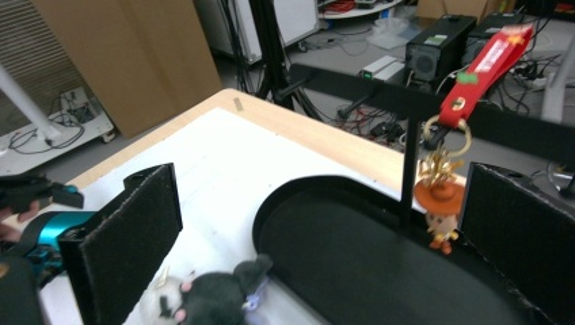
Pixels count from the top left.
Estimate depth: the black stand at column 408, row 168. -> 26.4 cm
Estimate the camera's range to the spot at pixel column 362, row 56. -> 205.7 cm
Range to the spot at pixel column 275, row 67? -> 139.1 cm
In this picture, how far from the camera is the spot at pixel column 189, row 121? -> 65.0 cm
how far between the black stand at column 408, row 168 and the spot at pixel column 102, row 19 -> 178.4 cm
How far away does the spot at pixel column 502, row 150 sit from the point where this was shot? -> 120.7 cm
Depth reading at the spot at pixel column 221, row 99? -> 70.1 cm
